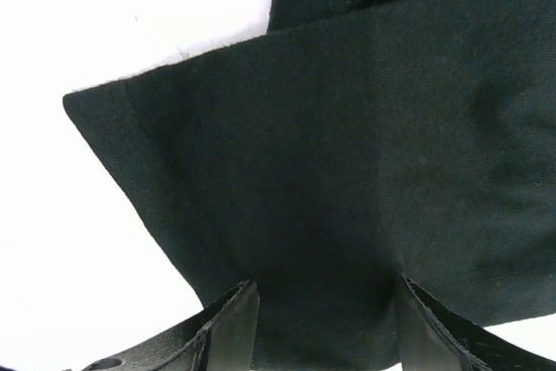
Seen from the wrist camera, the black cloth at (451, 142) is offset from the fingertips by 4 cm right.
The approach depth from the fingertips to the black cloth at (451, 142) is about 2 cm.
